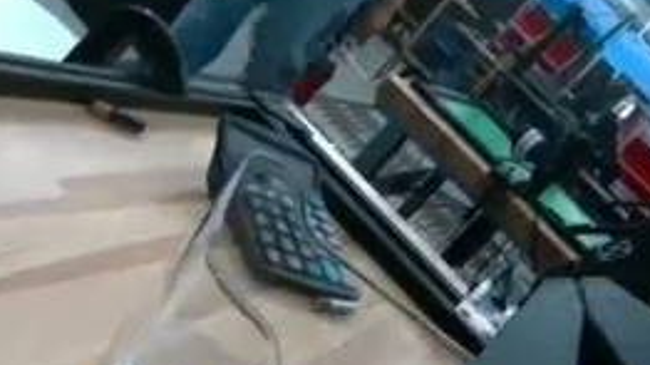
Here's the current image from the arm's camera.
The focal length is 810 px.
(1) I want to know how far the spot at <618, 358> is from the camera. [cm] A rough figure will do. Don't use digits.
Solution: Eight centimetres
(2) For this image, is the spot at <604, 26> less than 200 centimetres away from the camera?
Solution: No
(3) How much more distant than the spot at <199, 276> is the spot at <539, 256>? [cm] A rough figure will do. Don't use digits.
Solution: One hundred twenty-six centimetres
